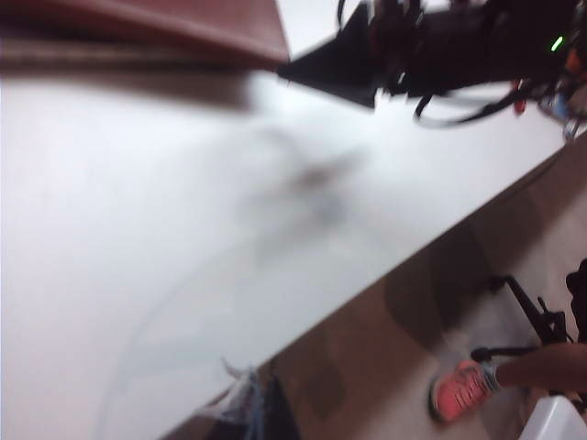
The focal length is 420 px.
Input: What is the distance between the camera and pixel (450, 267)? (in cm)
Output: 165.1 cm
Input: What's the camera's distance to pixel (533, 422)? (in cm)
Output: 45.9 cm
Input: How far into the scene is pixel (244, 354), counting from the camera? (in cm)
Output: 28.0 cm
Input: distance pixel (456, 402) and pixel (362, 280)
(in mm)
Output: 1129 mm
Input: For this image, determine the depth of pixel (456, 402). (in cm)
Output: 128.8 cm
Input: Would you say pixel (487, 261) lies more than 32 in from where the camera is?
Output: yes
